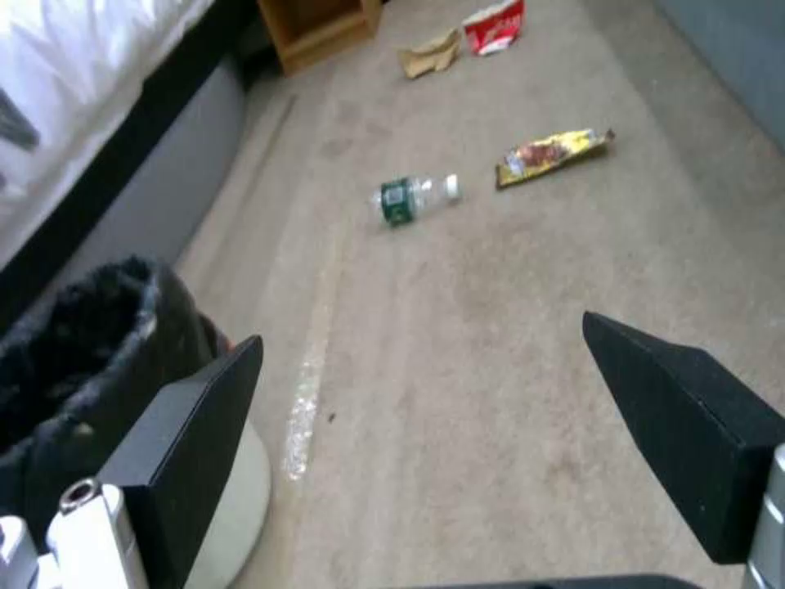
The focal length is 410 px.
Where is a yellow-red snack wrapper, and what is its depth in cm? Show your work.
Pixel: (536, 158)
Edge pixels: (547, 138), (558, 167)
Size in pixels = sqrt((558 - 547)**2 + (167 - 138)**2) = 31 px
Actual size ~ 5.8 cm
Depth = focal length * actual size / size in pixels = 410 * 5.8 / 31 = 76.7 cm
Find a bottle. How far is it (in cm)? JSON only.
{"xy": [401, 199], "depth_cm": 76.7}
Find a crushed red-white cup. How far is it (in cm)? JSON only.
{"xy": [495, 25], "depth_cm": 108.9}
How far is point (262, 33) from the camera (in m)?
1.967
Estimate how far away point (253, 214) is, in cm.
106.7
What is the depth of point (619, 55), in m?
0.871
